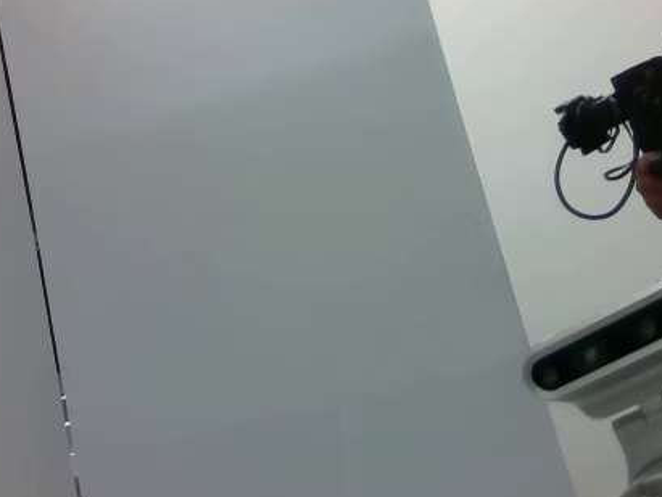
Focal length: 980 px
point (x=364, y=179) depth estimate	83.2 cm.
proximity winner point (x=245, y=115) vs point (x=519, y=211)	Point (x=245, y=115).
dist point (x=643, y=245) to point (x=95, y=459)	177.2 cm.
camera depth of point (x=177, y=418)	83.9 cm.
